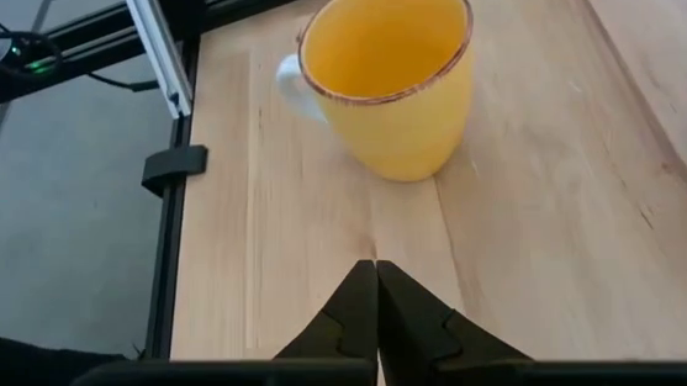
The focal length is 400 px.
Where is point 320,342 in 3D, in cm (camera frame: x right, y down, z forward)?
(-0.4, 2.3, 6.2)

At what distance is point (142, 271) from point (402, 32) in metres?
1.32

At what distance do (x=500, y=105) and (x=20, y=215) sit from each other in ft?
6.38

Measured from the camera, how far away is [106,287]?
1.31m

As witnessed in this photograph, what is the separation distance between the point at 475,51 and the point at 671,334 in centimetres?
22.2

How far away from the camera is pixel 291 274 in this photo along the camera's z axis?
267 mm

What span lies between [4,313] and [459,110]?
1784 mm

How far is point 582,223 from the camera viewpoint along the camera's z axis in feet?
0.75

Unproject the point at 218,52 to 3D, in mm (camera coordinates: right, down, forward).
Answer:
(-123, -139, 399)

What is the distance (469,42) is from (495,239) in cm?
11.7

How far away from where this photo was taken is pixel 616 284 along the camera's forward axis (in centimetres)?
21.1

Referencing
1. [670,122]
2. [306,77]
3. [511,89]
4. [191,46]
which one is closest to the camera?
[306,77]

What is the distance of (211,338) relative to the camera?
262mm

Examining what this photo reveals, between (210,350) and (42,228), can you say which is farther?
(42,228)

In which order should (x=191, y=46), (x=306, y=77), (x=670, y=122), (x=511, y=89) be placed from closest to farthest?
(x=306, y=77), (x=670, y=122), (x=511, y=89), (x=191, y=46)

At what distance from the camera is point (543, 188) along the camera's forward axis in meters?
0.25

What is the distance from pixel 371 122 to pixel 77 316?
4.858 feet

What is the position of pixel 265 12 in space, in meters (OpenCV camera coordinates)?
(-0.078, -0.180, 0.406)

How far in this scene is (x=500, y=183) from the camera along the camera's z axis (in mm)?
255

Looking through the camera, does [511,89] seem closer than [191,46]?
Yes

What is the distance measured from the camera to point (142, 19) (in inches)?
13.85

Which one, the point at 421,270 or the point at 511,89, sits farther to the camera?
the point at 511,89

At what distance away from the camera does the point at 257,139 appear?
13.06 inches
